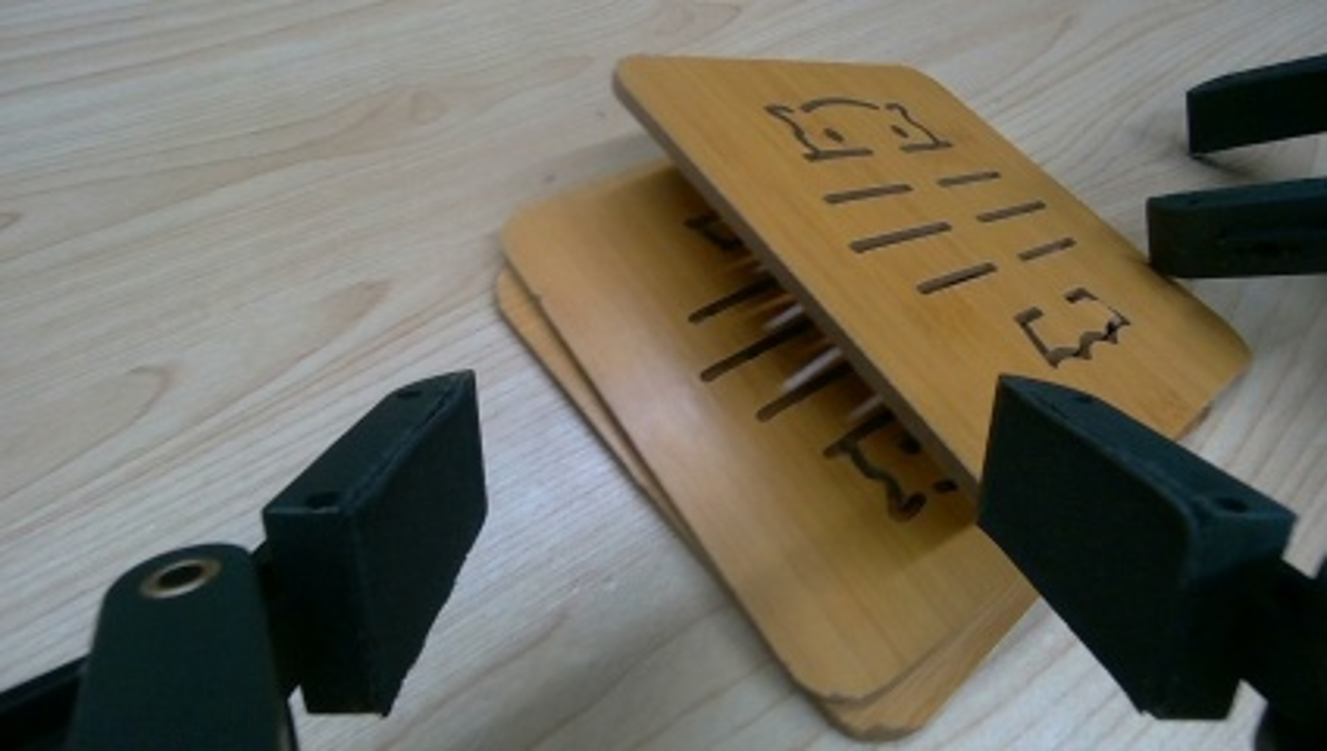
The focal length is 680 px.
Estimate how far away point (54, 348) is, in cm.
15.1
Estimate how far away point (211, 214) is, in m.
0.175
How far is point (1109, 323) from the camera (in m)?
0.172
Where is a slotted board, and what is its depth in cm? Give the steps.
Pixel: (793, 477)
Endpoints: (591, 188), (928, 656)
Size in the image = sqrt((928 - 591)^2 + (656 - 188)^2) = 577 px
Physical size: about 13.7 cm
Depth = focal length * physical size / size in the image = 680 * 13.7 / 577 = 16.1 cm
